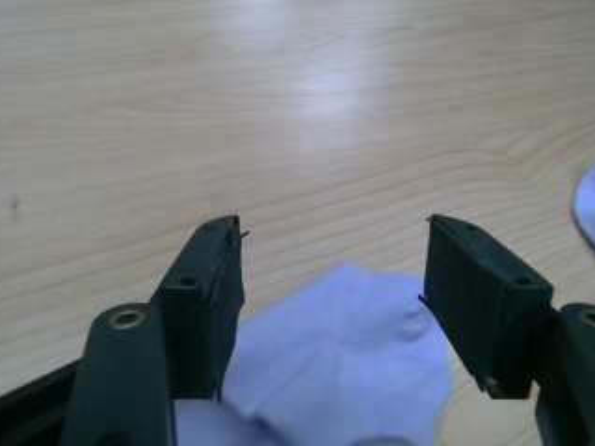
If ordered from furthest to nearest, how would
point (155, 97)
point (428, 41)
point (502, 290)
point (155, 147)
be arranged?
1. point (428, 41)
2. point (155, 97)
3. point (155, 147)
4. point (502, 290)

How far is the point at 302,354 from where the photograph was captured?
0.507 ft

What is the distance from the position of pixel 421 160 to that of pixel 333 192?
6.6 centimetres

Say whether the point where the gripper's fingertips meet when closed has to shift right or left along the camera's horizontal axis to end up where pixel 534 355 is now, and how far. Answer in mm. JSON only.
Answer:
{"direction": "right", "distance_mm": 35}

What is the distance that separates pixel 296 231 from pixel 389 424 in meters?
0.099

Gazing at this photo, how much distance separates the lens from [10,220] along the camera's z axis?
0.191 metres

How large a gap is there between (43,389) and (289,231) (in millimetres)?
152

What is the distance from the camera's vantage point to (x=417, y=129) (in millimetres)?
272

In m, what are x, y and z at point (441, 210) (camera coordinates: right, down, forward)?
(0.082, -0.007, 0.230)

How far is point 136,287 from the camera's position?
179 millimetres

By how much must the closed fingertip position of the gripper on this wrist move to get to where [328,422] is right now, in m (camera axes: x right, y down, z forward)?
(0.002, 0.059, 0.020)

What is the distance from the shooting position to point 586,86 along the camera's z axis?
33.5 centimetres

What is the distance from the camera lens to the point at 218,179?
0.223 m

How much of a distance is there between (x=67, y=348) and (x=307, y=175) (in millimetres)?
145

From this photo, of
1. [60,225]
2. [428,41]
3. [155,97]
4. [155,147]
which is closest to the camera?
[60,225]

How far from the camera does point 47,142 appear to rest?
0.223 metres

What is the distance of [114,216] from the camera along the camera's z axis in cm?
20.0

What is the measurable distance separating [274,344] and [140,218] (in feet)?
0.321

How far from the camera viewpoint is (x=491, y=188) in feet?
0.810

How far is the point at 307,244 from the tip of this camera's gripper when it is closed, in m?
0.092

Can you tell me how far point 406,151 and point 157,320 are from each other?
220mm

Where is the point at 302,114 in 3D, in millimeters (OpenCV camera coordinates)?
(3, -72, 266)

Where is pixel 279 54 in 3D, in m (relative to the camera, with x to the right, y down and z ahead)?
(-0.013, -0.128, 0.305)

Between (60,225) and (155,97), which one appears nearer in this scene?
(60,225)

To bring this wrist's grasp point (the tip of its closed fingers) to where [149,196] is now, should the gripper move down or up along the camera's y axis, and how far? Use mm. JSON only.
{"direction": "up", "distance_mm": 22}

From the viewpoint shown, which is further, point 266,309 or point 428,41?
point 428,41

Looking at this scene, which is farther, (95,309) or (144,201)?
(144,201)
